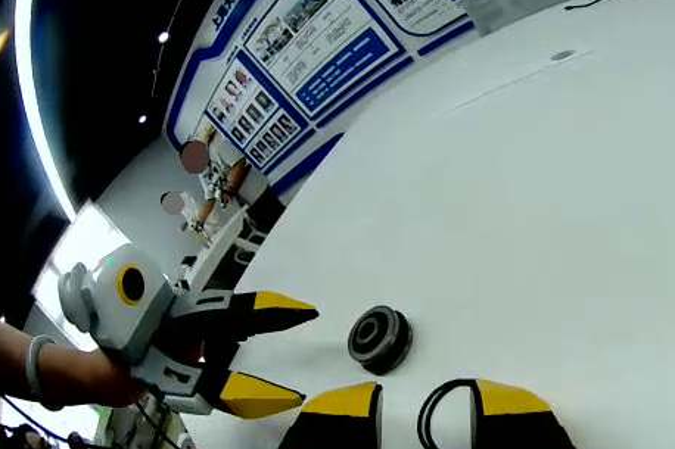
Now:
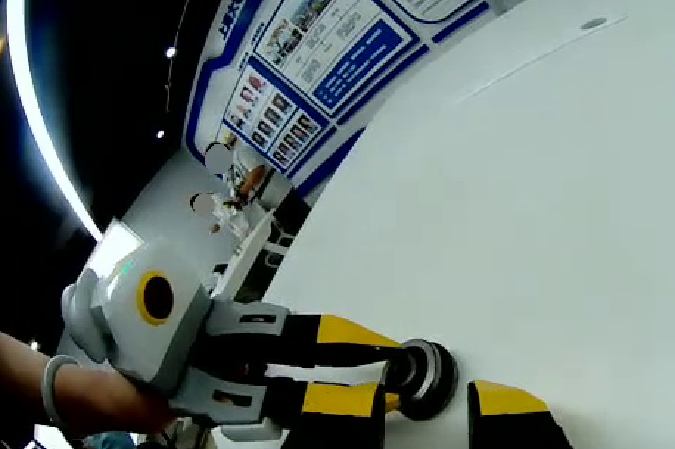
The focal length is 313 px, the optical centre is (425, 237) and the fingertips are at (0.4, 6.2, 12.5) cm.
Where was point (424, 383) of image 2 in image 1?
[381, 343]
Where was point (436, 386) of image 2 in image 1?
[391, 345]
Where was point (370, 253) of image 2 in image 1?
[343, 247]
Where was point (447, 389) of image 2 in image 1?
[400, 349]
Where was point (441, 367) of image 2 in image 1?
[398, 330]
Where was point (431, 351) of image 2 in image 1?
[392, 316]
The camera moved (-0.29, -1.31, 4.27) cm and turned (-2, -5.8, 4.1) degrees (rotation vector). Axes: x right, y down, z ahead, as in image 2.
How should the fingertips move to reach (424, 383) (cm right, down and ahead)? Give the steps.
Same point in image 1: (381, 343)
Lens distortion: too large to triangulate
Depth by eye ~ 14.1 cm
Right of the camera ~ -0.1 cm
Down from the camera ~ 7.2 cm
From the fingertips = (right, down, depth) - fingertips = (-0.1, 7.2, 14.1) - (0.4, 6.2, 12.5) = (-0.5, 1.0, 1.6) cm
Between the fingers? no
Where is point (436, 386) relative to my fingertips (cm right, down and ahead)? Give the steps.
Same point in image 1: (391, 345)
Lens distortion: too large to triangulate
Depth by eye ~ 14.0 cm
Right of the camera ~ 0.5 cm
Down from the camera ~ 7.3 cm
From the fingertips = (right, down, depth) - fingertips = (0.5, 7.3, 14.0) - (0.4, 6.2, 12.5) = (0.1, 1.1, 1.5) cm
Between the fingers? maybe
